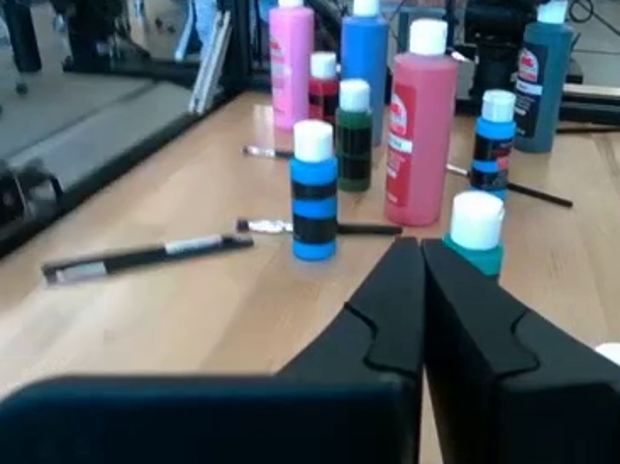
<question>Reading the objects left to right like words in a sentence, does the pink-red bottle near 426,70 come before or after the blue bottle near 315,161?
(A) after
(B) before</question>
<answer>A</answer>
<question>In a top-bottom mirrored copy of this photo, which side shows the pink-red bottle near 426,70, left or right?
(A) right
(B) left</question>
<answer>A</answer>
